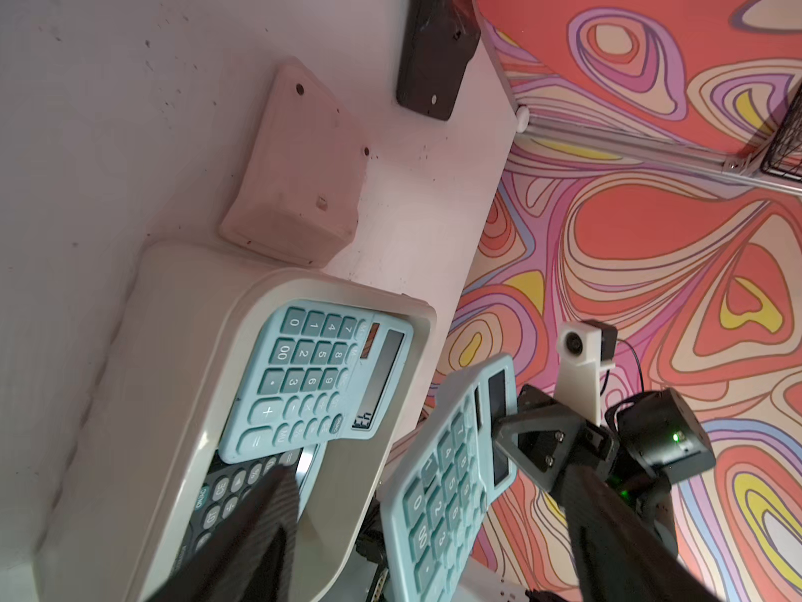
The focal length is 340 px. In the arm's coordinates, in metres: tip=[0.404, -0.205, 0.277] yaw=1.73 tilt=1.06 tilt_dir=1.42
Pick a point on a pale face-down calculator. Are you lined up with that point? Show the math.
Pale face-down calculator: pixel (300, 167)
Spot straight below the gripper: (59, 227)
Error right in the image ~ 0.146 m
Error up in the image ~ -0.014 m, after correcting for the viewing angle (in raw pixels, the point is above the landing spot)
Image right, in the arm's axes = (cos(yaw), sin(yaw)) = (cos(1.73), sin(1.73)) = (-0.159, 0.987)
Image up, in the arm's axes = (-sin(yaw), cos(yaw)) = (-0.987, -0.159)
Move = error right * image right + error up * image up = 0.146 * (-0.159, 0.987) + (-0.014) * (-0.987, -0.159) = (-0.009, 0.146) m
New position = tip + move = (0.404, -0.205) + (-0.009, 0.146) = (0.395, -0.059) m
Distance to move = sqrt((-0.009)**2 + 0.146**2) = 0.146 m
Lined up (within 0.02 m)? 0.146 >= 0.02, so no
